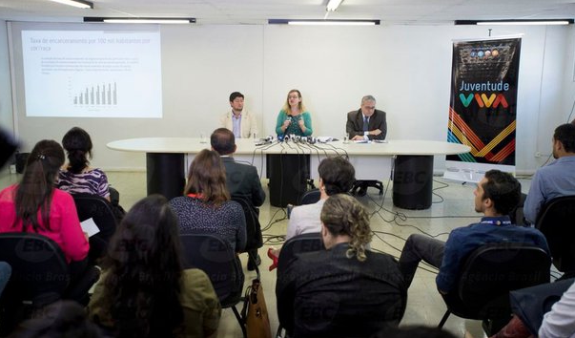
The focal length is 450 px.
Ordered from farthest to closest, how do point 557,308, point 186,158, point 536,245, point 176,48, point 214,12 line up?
point 176,48, point 214,12, point 186,158, point 536,245, point 557,308

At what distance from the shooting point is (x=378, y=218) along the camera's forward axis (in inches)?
190

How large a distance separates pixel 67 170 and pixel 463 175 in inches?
212

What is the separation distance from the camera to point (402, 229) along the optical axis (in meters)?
4.43

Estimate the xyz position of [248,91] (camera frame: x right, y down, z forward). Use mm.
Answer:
(-608, -1210, 7001)

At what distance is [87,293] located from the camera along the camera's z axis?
7.58 ft

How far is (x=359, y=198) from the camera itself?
225 inches

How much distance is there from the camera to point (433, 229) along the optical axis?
4.45m

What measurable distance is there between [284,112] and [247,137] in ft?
2.13

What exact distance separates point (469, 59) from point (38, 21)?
6429mm

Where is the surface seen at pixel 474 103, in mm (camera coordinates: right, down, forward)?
(2641, -923, 6349)

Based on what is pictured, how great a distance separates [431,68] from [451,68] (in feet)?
1.00

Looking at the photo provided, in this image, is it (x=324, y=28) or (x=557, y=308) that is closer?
(x=557, y=308)

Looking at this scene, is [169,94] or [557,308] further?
[169,94]

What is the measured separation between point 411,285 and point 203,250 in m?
1.73

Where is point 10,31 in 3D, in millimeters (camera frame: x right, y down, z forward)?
(-4245, -2101, 6907)

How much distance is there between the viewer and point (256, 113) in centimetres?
706

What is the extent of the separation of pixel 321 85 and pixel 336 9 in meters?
1.56

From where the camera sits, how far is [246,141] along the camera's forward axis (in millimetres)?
5477

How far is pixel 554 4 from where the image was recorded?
5180 millimetres

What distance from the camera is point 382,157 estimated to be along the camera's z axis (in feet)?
16.3

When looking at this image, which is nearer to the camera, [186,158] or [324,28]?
[186,158]

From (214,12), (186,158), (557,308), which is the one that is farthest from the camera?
(214,12)
